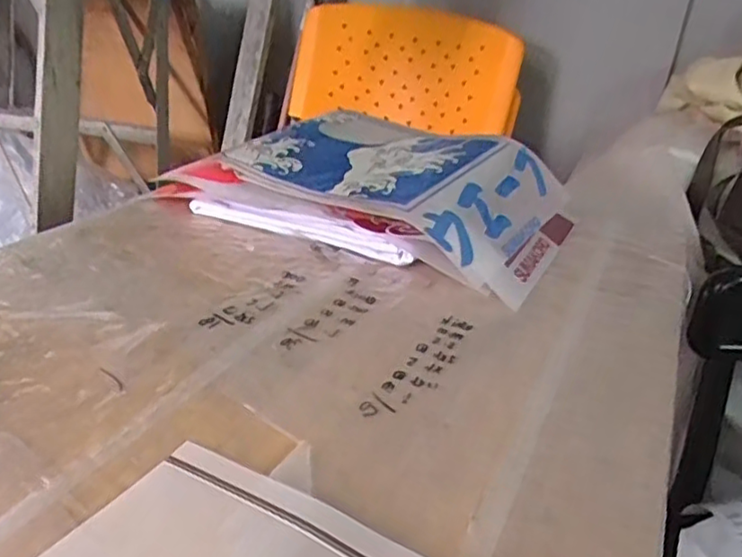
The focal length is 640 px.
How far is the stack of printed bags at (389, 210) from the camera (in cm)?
67.8
